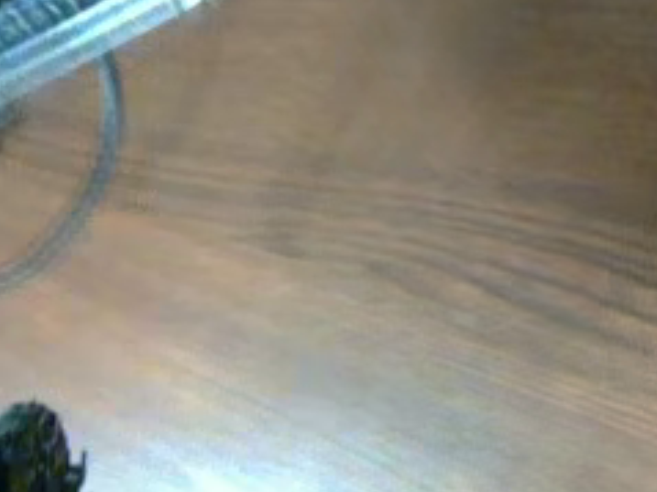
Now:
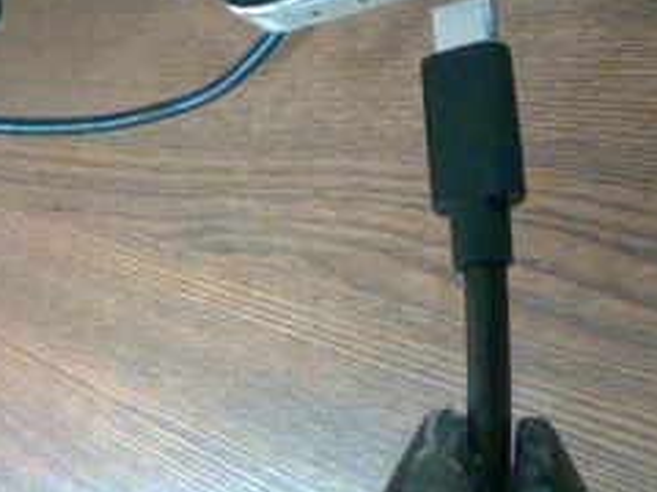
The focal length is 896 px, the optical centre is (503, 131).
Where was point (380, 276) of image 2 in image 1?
[430, 284]
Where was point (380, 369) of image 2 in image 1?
[433, 360]
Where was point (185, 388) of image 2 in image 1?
[263, 369]
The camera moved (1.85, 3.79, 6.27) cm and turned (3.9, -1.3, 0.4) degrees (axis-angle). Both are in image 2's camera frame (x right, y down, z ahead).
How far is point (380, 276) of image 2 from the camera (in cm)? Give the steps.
Match in image 1: (430, 284)
Lens distortion: small
Corrected for the turn = (430, 284) rotated by (-3.9, 1.3, -0.4) degrees = (451, 348)
Disparity in y = 348 - 276 = 72 px
Pixels from centre = 348 - 131 = 217 px
Depth = (focal length × move down - pixels from centre × move ahead) / disparity = (896 × 3.79 - 217 × 6.27) / 72 = (3395.84 - 1360.59) / 72 = 2035.25 / 72 = 28.3 cm
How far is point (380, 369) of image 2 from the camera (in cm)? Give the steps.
Match in image 1: (433, 360)
Lens distortion: small
Corrected for the turn = (433, 360) rotated by (-3.9, 1.3, -0.4) degrees = (454, 426)
Disparity in x = 454 - 380 = 74 px
Pixels from centre = 454 - 503 = -49 px
Depth = (focal length × move right - pixels from centre × move ahead) / disparity = (896 × 1.85 - (-49) × 6.27) / 74 = (1657.6 - (-307.23)) / 74 = 1964.83 / 74 = 26.6 cm
